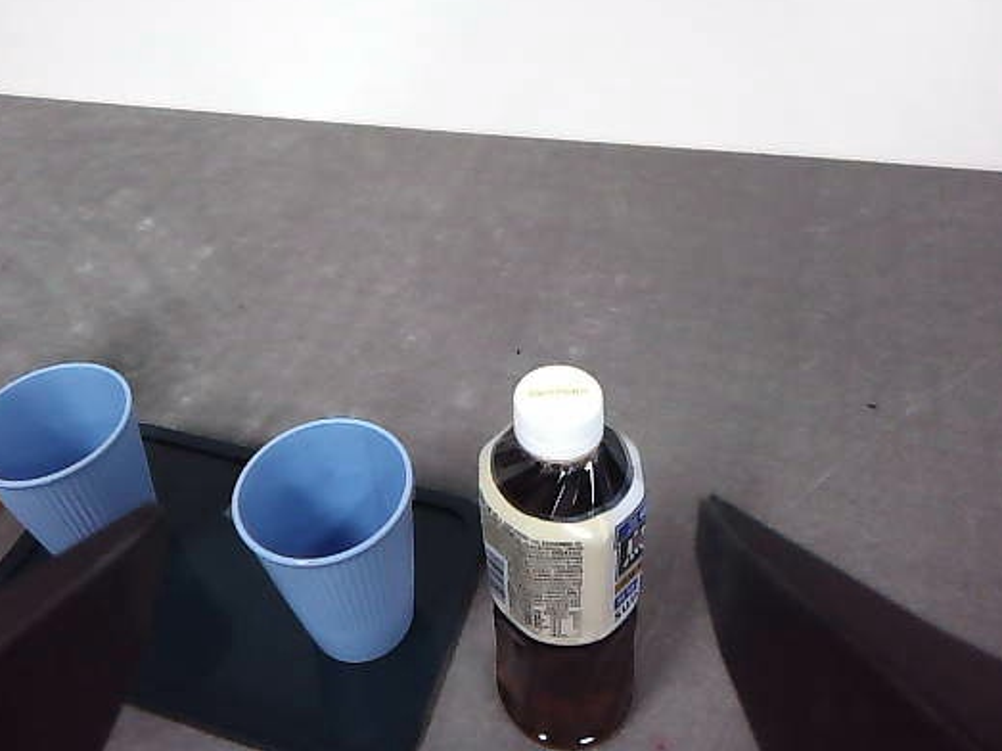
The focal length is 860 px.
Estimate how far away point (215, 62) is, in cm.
86.3
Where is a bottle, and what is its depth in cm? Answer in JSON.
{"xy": [562, 487], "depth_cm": 29.7}
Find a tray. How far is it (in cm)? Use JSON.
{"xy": [230, 667], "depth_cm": 44.6}
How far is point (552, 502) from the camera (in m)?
0.30
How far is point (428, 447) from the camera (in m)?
0.55
